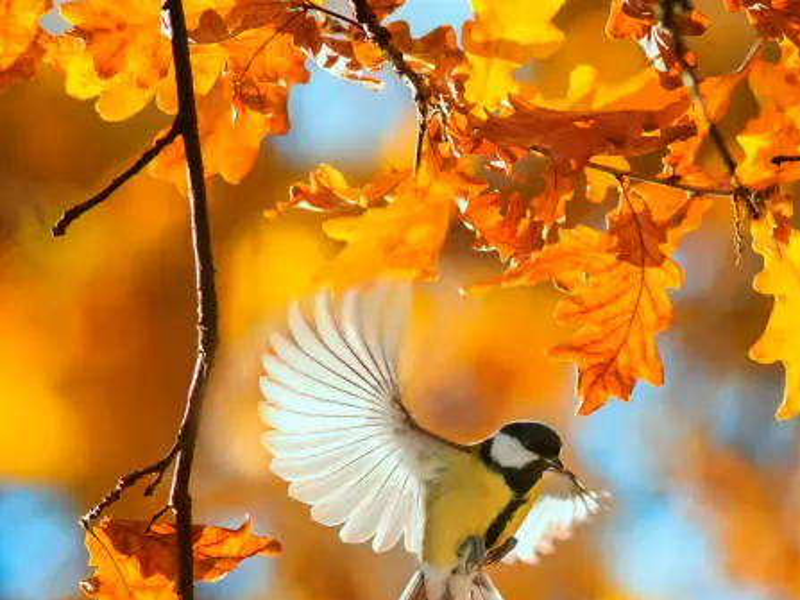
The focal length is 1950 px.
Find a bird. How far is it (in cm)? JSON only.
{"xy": [414, 489], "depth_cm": 69.7}
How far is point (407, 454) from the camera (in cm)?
68.2
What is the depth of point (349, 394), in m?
0.643
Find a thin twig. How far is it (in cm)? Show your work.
Pixel: (117, 181)
Edge pixels: (54, 233), (178, 129)
Apparent size = √((178 - 54)² + (233 - 129)²) = 162 px
Physical size ≈ 4.7 cm
Depth = focal length · physical size / apparent size = 1950 · 4.7 / 162 = 56.6 cm
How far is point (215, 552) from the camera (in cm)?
67.3
